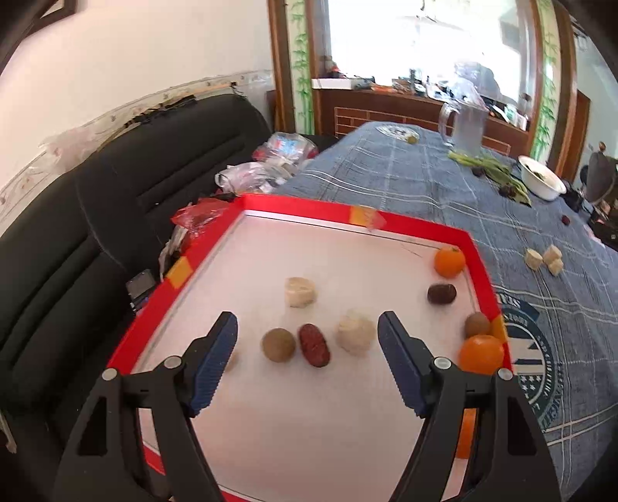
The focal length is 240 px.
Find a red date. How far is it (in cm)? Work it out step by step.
Position in the image: (315, 344)
Opposite edges: (300, 350), (326, 341)
Span in the image = sqrt((326 - 300)^2 + (350 - 341)^2) = 28 px
Actual span: about 1.7 cm
Depth = focal length * actual span / span in the image = 240 * 1.7 / 28 = 14.6 cm
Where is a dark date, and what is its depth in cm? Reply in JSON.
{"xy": [441, 293], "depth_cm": 17.2}
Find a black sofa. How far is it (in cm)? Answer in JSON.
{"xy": [115, 231], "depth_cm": 57.3}
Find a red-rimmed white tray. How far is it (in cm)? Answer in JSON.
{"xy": [309, 204], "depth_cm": 25.1}
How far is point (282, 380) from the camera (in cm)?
13.6
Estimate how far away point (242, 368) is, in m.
0.140
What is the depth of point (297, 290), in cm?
17.0
